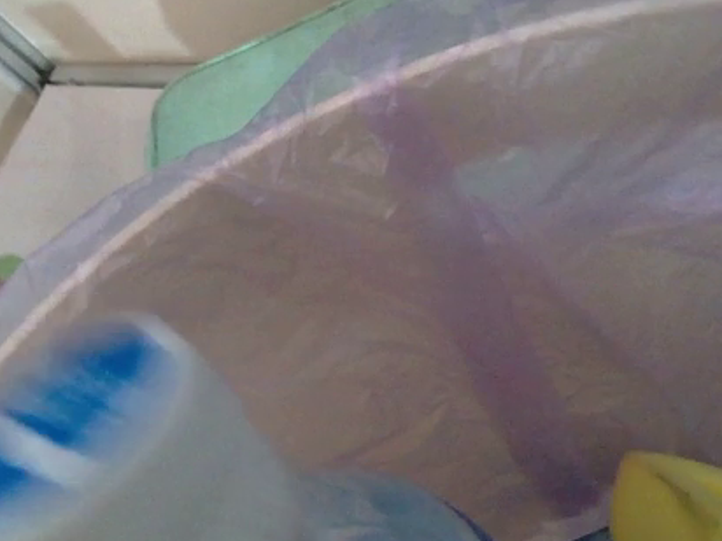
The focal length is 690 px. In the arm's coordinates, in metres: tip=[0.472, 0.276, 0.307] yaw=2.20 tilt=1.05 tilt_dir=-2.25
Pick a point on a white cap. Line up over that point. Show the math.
White cap: pixel (121, 519)
Where the gripper would land: (311, 484)
Gap right in the picture: about -0.007 m
Gap up in the picture: about -0.007 m
Picture right, in the arm's axes = (cos(yaw), sin(yaw)) = (cos(2.20), sin(2.20)) = (-0.589, 0.808)
Picture up, in the arm's axes = (-sin(yaw), cos(yaw)) = (-0.808, -0.589)
Move = gap right * picture right + gap up * picture up = -0.007 * (-0.589, 0.808) + (-0.007) * (-0.808, -0.589) = (0.010, -0.002) m
Target = tip + move = (0.472, 0.276) + (0.010, -0.002) = (0.482, 0.274) m
Distance to move = sqrt(0.010^2 + (-0.002)^2) = 0.010 m
Lined up before the move (within 0.02 m)? 0.010 < 0.02, so yes
